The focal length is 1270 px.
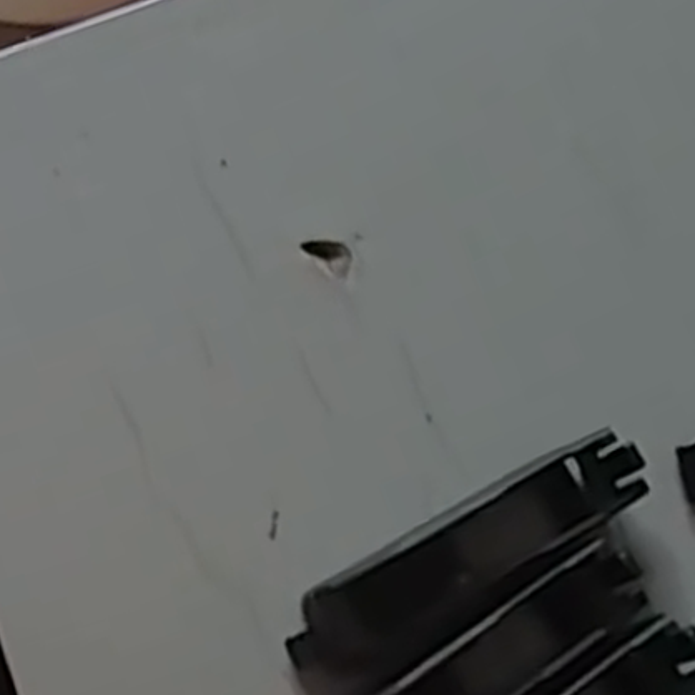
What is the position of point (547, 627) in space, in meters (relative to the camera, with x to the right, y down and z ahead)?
(0.038, 0.054, 0.253)

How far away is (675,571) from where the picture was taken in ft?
0.869

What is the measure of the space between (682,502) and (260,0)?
0.467ft

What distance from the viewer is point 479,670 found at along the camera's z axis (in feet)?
0.823

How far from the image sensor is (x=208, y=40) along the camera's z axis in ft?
0.922

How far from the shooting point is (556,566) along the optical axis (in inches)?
9.73

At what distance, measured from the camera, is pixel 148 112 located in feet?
0.897

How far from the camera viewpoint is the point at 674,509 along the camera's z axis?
0.878 ft

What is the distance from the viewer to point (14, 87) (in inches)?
10.80

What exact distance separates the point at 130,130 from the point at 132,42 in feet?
0.075

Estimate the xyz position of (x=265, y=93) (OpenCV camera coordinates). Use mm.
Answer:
(-18, -56, 279)

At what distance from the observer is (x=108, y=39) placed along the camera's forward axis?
11.08 inches

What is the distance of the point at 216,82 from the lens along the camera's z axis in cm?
27.8

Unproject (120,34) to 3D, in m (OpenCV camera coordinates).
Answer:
(-0.052, -0.072, 0.283)

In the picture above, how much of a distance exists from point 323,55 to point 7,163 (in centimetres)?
7.4
